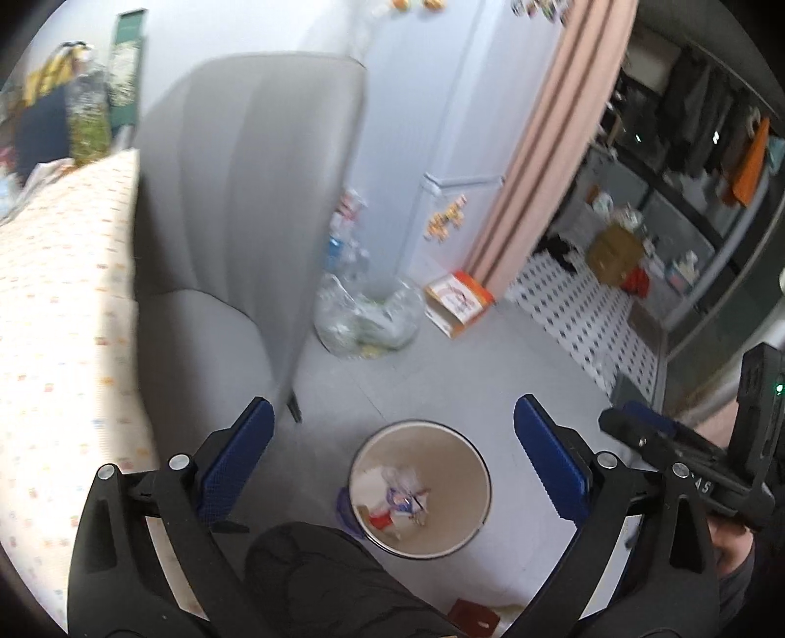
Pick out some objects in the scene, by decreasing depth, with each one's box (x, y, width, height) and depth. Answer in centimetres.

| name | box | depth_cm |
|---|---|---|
| clear plastic bag | [610, 204, 33, 29] | 188.1 |
| brown cardboard box | [586, 224, 59, 63] | 185.8 |
| orange cardboard box | [424, 271, 71, 67] | 120.0 |
| clear plastic bottle | [336, 239, 34, 58] | 107.4 |
| clear plastic bottle | [325, 212, 28, 62] | 97.8 |
| clear plastic bag | [314, 273, 111, 85] | 93.5 |
| white refrigerator | [348, 0, 216, 285] | 61.8 |
| round trash bin | [339, 421, 153, 138] | 54.4 |
| gray chair | [134, 54, 231, 407] | 38.0 |

